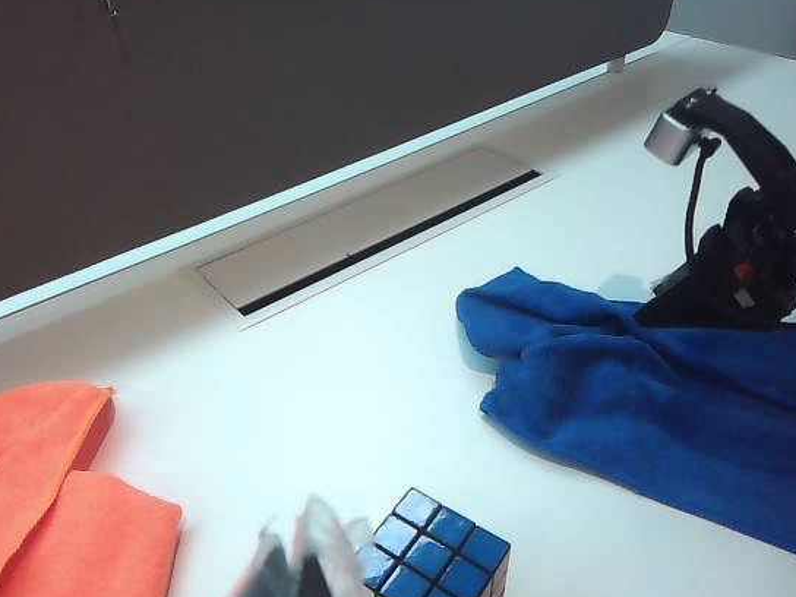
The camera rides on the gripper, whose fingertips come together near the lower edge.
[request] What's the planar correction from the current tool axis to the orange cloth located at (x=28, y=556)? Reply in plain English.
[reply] The gripper should go 172 millimeters to the left and 217 millimeters down.
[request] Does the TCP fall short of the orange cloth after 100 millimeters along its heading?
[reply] yes
